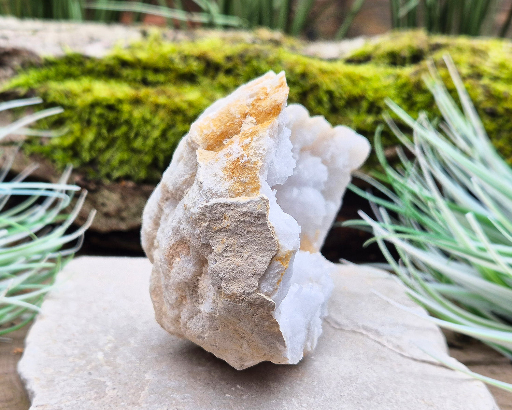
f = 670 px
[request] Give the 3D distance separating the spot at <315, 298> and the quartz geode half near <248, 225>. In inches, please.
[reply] 2.0 in
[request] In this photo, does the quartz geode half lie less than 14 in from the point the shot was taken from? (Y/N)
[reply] Y
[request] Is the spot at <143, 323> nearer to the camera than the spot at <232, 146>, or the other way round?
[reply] the spot at <232, 146>
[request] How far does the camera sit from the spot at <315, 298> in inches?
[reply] 9.7 in
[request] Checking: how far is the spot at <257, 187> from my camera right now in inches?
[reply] 8.4 in
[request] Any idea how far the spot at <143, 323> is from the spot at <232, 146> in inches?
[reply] 4.0 in
